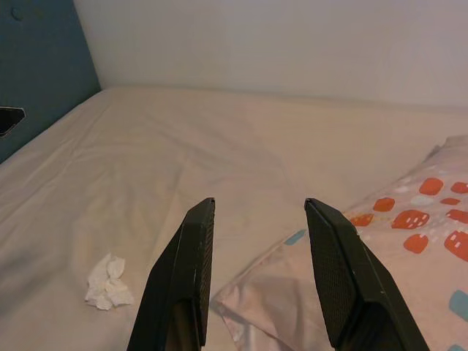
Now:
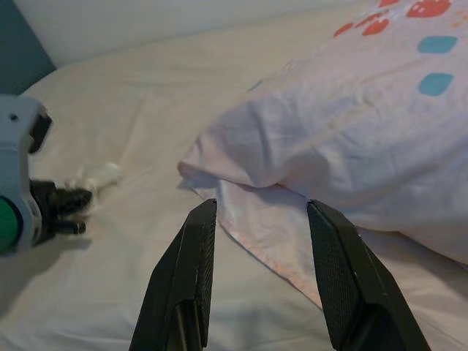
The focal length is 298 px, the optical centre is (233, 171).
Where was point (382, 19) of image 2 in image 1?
[423, 235]
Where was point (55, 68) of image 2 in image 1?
[101, 87]
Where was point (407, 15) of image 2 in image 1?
[445, 246]
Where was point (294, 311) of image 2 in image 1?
out of view
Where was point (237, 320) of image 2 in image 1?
out of view
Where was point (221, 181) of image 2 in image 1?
[250, 325]
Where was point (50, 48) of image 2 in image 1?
[100, 69]
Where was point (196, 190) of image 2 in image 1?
[224, 318]
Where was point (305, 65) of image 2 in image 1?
hidden
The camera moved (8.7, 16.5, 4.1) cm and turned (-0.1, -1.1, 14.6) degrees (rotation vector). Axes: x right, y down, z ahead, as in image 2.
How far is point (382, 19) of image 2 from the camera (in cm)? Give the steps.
In image 1: (423, 235)
Lens distortion: small
With the camera's turn undone = (423, 235) rotated by (0.1, 1.1, -14.6) degrees = (441, 184)
Parallax in y = 184 − 19 = 165 px
Pixels from centre = 184 − 171 = 13 px
Depth = (focal length × move down − pixels from centre × move ahead) ÷ parallax = (298 × 16.5 − 13 × 4.1) ÷ 165 = (4917 − 53.3) ÷ 165 = 4863.7 ÷ 165 = 29.5 cm
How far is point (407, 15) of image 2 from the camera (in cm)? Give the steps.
In image 1: (445, 246)
Lens distortion: small
With the camera's turn undone = (445, 246) rotated by (0.1, 1.1, -14.6) degrees = (466, 189)
Parallax in y = 189 − 15 = 174 px
Pixels from centre = 189 − 171 = 18 px
Depth = (focal length × move down − pixels from centre × move ahead) ÷ parallax = (298 × 16.5 − 18 × 4.1) ÷ 174 = (4917 − 73.8) ÷ 174 = 4843.2 ÷ 174 = 27.8 cm
